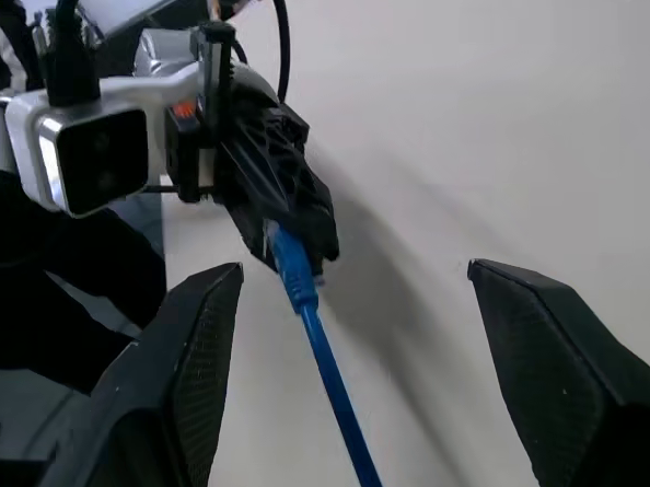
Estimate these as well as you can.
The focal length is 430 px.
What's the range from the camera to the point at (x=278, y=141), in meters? It's roughly 0.168 m from the lens.
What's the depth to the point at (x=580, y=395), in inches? The point at (x=580, y=395) sits about 2.5 in away.
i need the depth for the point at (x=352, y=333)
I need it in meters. Close to 0.207 m.
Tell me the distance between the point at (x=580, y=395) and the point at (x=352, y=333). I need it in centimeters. Estimated: 14.8 cm.
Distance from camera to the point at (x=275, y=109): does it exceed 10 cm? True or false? true
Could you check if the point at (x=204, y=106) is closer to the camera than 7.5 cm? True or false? false
